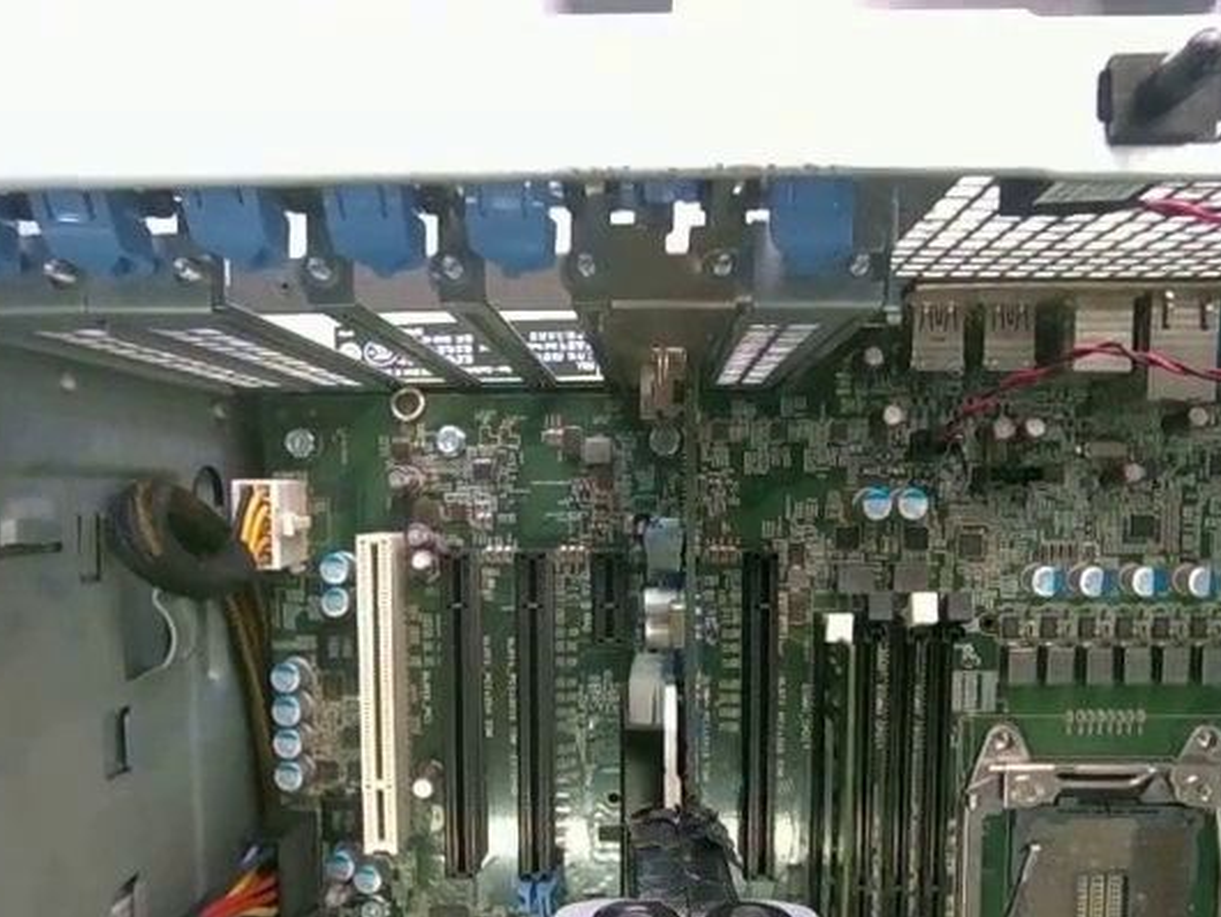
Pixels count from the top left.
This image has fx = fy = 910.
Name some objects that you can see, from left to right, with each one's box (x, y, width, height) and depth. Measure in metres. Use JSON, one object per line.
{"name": "black cable bundle", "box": [106, 482, 173, 334], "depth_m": 0.189}
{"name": "blue plastic latch", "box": [180, 189, 108, 81], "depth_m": 0.126}
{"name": "white power connector", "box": [230, 479, 81, 92], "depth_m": 0.228}
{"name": "blue capacitor", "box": [270, 657, 43, 37], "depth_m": 0.246}
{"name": "blue capacitor", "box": [272, 726, 34, 34], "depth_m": 0.247}
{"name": "blue capacitor", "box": [274, 758, 39, 37], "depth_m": 0.248}
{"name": "blue capacitor", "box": [318, 551, 37, 37], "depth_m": 0.244}
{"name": "blue plastic latch", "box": [323, 184, 103, 92], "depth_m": 0.125}
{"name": "blue capacitor", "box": [352, 862, 33, 34], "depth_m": 0.250}
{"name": "white PCI slot", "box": [355, 532, 55, 323], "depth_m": 0.237}
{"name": "black PCIe slot", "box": [440, 553, 46, 323], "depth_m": 0.246}
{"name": "blue plastic latch", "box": [465, 182, 90, 94], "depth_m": 0.125}
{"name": "black memory slot", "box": [514, 553, 41, 323], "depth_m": 0.243}
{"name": "blue plastic latch", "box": [631, 177, 67, 28], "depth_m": 0.128}
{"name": "black PCIe slot", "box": [740, 551, 39, 327], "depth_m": 0.242}
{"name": "blue plastic latch", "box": [767, 177, 90, 99], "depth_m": 0.123}

